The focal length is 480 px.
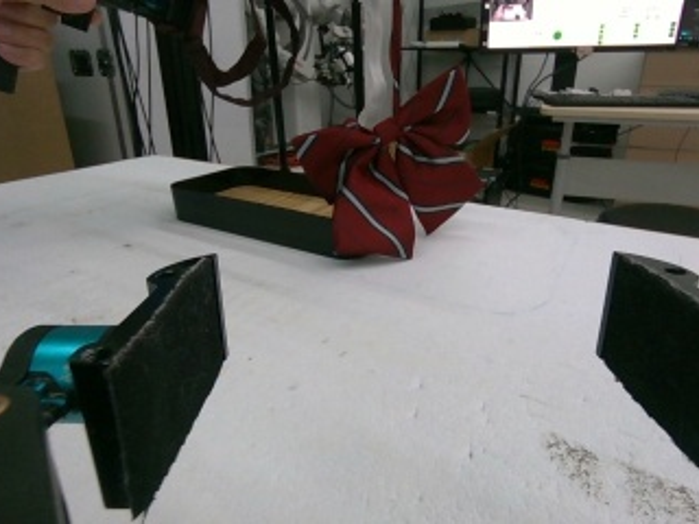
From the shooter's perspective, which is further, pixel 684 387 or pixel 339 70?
pixel 339 70

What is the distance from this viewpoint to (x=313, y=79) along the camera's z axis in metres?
2.901

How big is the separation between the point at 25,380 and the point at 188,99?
5.092ft

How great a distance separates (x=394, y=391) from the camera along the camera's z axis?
0.206 metres

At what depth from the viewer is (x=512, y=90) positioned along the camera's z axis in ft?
9.524

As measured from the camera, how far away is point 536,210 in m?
2.524

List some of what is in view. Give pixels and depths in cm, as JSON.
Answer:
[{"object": "monitor", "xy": [582, 22], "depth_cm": 147.8}]

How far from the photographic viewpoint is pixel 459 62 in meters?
3.092

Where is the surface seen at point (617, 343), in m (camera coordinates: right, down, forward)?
(0.058, 0.018, 0.101)

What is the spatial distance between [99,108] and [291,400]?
93.06 inches

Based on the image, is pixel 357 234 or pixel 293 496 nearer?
pixel 293 496

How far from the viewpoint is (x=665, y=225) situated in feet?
3.454

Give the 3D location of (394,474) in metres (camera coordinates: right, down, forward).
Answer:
(0.016, 0.074, 0.165)

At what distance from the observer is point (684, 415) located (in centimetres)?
7.9

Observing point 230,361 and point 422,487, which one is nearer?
point 422,487

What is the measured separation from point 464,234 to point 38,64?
1.100 ft

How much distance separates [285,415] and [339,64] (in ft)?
10.167

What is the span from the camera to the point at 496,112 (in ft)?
9.104
